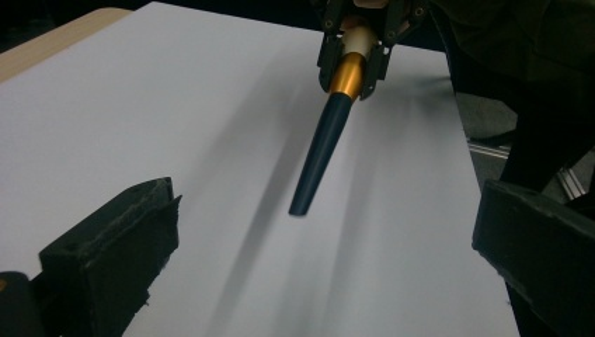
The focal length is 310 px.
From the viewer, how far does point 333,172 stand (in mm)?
285

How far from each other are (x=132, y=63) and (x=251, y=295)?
1.089ft

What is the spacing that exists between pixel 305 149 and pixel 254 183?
66 mm

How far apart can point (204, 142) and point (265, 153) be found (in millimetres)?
61

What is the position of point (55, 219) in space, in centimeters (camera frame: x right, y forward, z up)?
(-17.9, 22.4, -3.8)

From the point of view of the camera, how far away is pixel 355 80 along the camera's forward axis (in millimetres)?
209

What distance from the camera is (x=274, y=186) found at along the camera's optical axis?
0.267m

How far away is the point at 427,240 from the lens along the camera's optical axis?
244 millimetres

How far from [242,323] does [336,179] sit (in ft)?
0.473

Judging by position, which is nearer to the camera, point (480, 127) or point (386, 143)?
point (386, 143)

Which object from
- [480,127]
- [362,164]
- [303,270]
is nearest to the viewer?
[303,270]

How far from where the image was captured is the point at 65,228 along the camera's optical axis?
21.9cm

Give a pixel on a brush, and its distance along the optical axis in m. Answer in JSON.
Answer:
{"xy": [324, 143], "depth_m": 0.195}

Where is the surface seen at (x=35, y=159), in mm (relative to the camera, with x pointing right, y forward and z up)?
(-226, 261, 8)

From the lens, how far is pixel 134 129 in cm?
29.9

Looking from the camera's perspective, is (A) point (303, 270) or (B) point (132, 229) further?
(A) point (303, 270)

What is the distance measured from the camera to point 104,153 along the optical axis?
27.4cm

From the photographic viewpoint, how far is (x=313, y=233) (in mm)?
238
